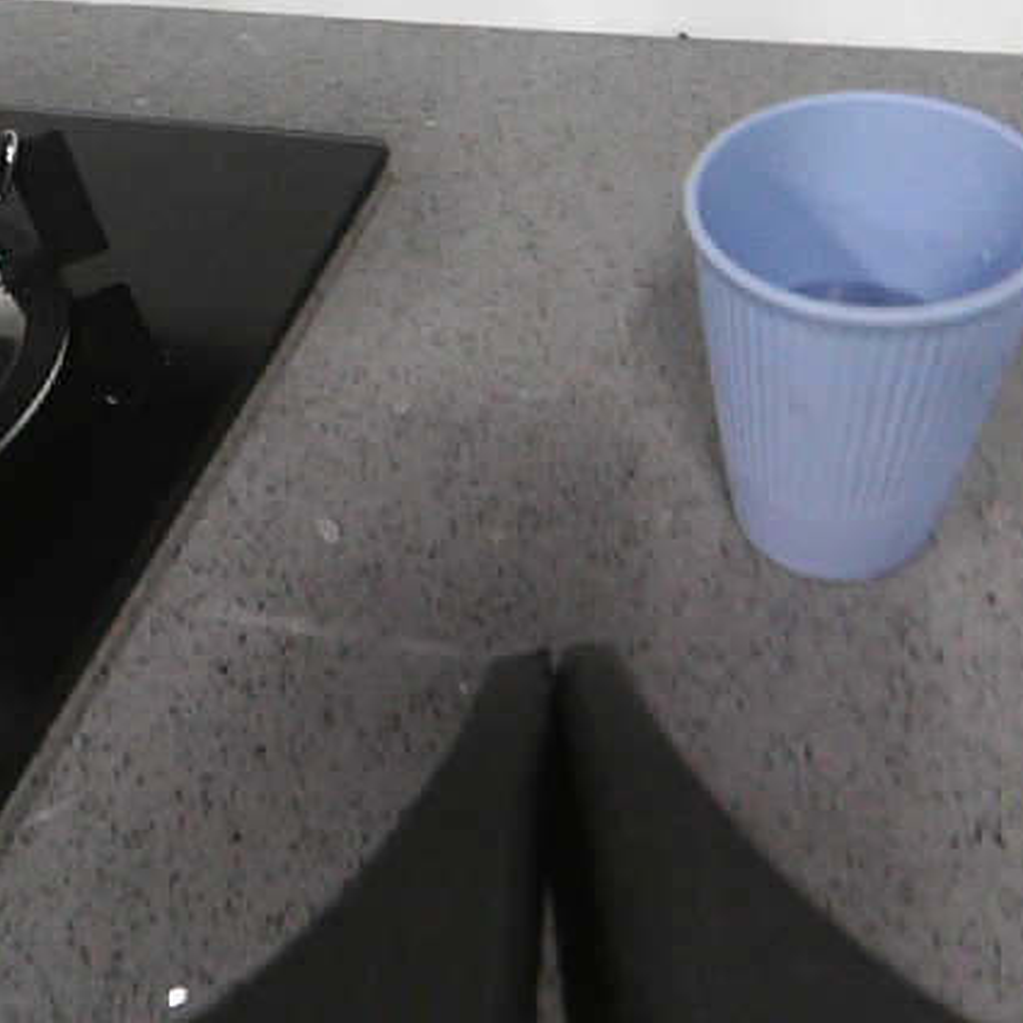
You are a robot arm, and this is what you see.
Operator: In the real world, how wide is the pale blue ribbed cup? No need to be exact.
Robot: ~74 mm
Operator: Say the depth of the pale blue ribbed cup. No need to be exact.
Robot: ~313 mm
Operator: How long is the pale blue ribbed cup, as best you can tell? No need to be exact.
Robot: ~118 mm
